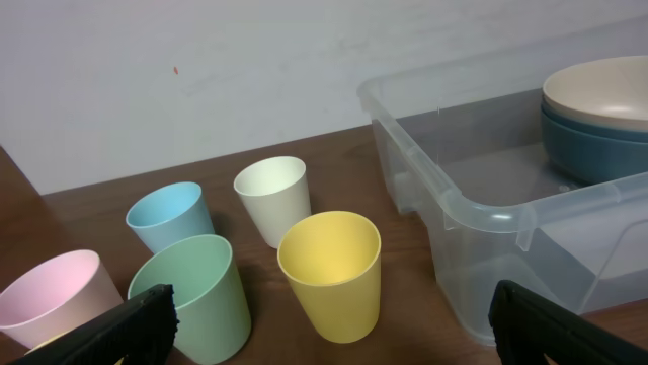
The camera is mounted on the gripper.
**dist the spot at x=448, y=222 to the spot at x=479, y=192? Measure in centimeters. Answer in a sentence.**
distance from the spot at x=448, y=222 to the spot at x=479, y=192 is roughly 22.8 centimeters

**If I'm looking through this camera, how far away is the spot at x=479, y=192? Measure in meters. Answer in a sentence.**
The distance between the lens and the spot at x=479, y=192 is 0.379 meters.

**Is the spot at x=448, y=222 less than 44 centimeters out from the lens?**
Yes

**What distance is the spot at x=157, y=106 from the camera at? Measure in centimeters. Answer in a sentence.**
The estimated depth of the spot at x=157, y=106 from the camera is 55.9 centimeters.

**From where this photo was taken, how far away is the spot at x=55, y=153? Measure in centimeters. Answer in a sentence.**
The z-distance from the camera to the spot at x=55, y=153 is 58.7 centimeters.

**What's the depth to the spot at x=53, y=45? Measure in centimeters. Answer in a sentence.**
The distance from the camera to the spot at x=53, y=45 is 50.0 centimeters.

